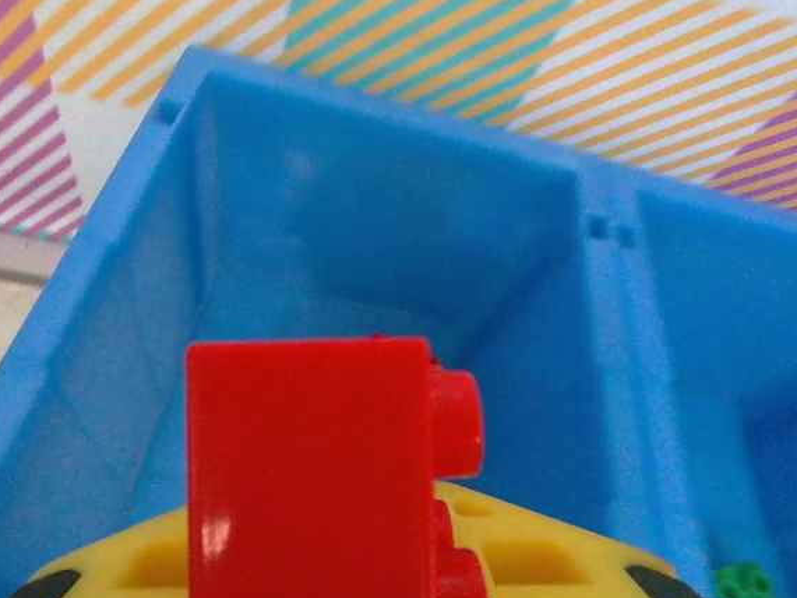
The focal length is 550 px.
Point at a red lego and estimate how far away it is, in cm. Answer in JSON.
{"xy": [321, 440], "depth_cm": 5.3}
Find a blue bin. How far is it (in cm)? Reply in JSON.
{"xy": [272, 204], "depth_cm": 22.3}
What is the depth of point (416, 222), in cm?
21.8
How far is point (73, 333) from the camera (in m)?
0.13
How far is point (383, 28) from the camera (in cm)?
18.1
